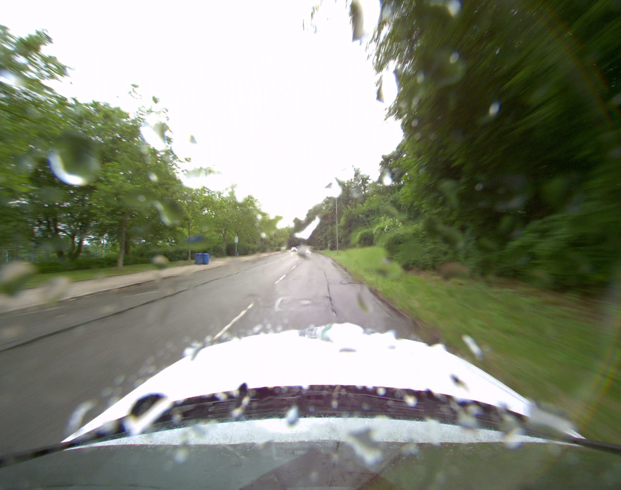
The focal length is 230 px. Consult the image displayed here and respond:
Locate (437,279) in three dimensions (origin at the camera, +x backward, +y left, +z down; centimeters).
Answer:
(-737, -389, 111)

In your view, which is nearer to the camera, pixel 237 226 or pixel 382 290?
pixel 382 290

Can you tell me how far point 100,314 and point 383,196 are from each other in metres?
47.0

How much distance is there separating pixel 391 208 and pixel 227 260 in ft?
76.9

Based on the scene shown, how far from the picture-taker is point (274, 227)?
5965 cm

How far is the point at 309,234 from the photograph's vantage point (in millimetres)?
69920

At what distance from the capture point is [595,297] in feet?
12.5

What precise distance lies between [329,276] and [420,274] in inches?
177

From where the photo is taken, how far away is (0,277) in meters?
12.2

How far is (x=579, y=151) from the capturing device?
2.77 metres

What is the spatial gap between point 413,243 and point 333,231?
38.4 meters

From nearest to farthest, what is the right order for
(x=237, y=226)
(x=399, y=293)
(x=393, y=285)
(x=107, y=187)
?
(x=399, y=293), (x=393, y=285), (x=107, y=187), (x=237, y=226)

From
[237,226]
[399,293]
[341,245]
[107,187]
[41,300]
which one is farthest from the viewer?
[341,245]

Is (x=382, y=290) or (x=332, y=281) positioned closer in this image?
(x=382, y=290)

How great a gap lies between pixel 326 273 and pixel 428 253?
5.66 m

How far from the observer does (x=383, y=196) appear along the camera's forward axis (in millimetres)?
47175

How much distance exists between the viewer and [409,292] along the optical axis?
570 cm

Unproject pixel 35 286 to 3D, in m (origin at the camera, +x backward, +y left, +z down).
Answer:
(-10.10, 12.14, 1.83)

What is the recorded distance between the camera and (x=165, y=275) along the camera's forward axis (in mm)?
14460

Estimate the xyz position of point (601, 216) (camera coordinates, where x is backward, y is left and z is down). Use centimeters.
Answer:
(-297, -367, -34)

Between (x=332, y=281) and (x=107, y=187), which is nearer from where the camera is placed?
(x=332, y=281)

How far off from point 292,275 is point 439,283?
7.48m

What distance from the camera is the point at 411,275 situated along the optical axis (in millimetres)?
8367
